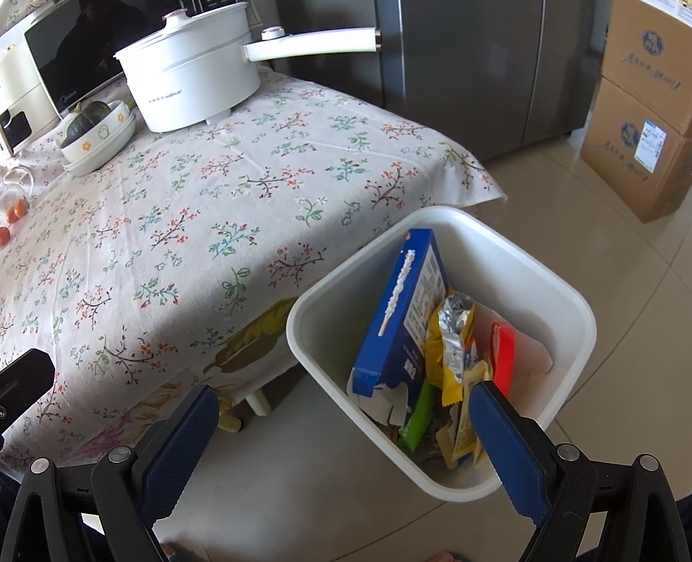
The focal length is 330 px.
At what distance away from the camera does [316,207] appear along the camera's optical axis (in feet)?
0.901

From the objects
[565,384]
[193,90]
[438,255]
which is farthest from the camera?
[193,90]

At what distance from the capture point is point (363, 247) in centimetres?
30.3

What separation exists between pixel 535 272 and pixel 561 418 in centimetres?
31.8

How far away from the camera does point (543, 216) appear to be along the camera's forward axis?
0.653 m

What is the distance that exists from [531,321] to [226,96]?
0.513 meters

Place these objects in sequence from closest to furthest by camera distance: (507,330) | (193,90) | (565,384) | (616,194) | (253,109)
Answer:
(565,384) → (507,330) → (193,90) → (253,109) → (616,194)

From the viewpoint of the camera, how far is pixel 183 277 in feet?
0.814

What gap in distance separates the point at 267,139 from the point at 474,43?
43.4 centimetres

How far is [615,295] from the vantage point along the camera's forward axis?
519 millimetres

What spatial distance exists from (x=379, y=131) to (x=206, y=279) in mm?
247

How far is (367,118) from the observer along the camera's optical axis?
0.369 meters

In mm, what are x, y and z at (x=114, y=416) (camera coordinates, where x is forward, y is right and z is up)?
(227, -214, -123)

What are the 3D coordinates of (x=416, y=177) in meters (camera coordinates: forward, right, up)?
(0.297, 0.067, 0.099)

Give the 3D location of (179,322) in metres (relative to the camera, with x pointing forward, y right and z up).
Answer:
(0.231, -0.130, -0.032)

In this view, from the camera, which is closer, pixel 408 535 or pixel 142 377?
pixel 142 377

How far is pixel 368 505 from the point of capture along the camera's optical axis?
383mm

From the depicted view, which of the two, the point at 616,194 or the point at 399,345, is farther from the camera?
the point at 616,194

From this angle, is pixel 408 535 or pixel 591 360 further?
pixel 591 360

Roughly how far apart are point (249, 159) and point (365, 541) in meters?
0.522

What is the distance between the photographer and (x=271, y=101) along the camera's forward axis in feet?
1.475

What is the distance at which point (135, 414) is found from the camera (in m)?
0.244

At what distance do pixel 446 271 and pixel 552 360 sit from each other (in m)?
0.159
